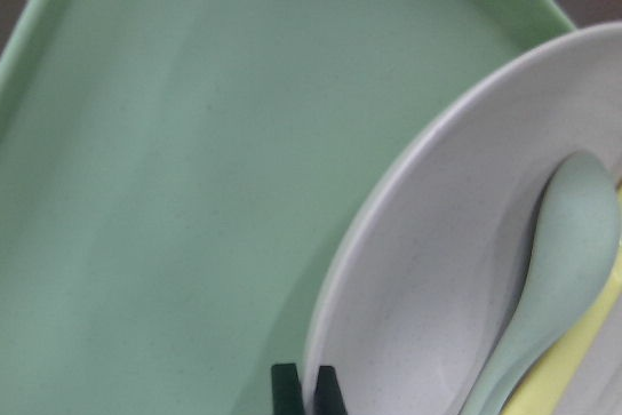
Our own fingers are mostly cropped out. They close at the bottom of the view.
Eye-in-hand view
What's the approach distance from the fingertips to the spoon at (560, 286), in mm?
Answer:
22 millimetres
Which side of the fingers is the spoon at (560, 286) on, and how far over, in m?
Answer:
0.084 metres right
